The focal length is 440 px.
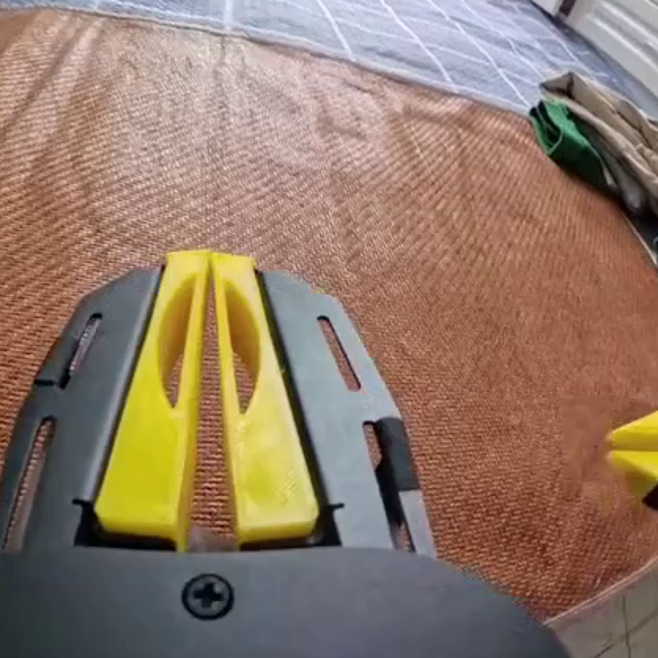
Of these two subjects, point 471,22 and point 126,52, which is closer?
point 126,52

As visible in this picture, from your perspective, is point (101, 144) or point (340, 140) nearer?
point (101, 144)

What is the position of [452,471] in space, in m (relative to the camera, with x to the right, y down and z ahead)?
(0.199, 0.223, 0.685)

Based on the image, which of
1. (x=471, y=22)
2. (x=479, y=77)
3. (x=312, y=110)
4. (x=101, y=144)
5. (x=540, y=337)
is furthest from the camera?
(x=471, y=22)

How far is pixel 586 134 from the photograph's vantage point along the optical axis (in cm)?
154.4

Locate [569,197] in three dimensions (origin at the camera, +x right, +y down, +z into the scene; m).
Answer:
(0.862, -0.414, 1.424)

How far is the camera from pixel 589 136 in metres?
1.542

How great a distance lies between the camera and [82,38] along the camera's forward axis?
3.137 feet

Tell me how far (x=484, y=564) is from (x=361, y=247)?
60.8cm

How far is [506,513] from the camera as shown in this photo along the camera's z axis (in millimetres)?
685

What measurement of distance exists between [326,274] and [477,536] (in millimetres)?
510

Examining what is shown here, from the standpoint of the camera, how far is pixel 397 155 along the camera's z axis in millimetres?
1165

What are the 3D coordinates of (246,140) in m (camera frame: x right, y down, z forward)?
(-0.181, -0.435, 0.954)

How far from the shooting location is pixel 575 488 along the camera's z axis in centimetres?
77.2

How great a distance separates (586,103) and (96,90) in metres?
1.871

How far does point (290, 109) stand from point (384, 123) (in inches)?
12.33

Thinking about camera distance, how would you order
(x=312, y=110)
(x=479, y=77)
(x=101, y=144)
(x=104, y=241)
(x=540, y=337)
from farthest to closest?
(x=479, y=77), (x=312, y=110), (x=540, y=337), (x=101, y=144), (x=104, y=241)

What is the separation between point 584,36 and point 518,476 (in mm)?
4293

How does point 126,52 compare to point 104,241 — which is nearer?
point 104,241

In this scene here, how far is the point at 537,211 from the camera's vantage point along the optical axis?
1.280m

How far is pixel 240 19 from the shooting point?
1346 mm

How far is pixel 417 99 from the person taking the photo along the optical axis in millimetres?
1438

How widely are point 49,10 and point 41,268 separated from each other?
1.089 meters
